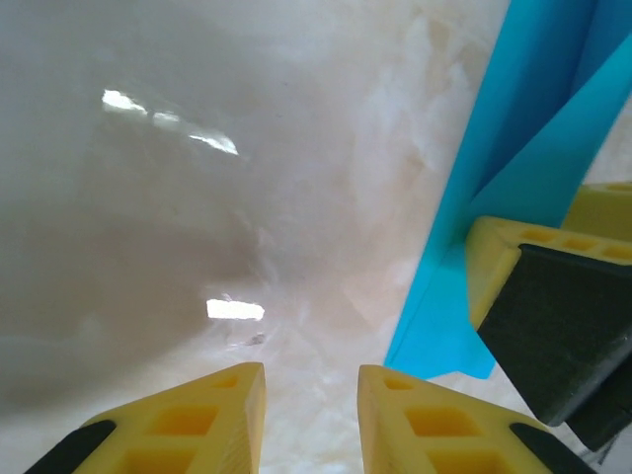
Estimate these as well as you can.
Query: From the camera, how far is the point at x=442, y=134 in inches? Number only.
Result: 5.0
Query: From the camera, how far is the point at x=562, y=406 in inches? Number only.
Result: 4.2
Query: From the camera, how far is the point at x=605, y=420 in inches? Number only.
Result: 4.0
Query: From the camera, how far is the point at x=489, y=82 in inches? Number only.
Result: 5.2
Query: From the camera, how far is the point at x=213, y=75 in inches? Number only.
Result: 3.2
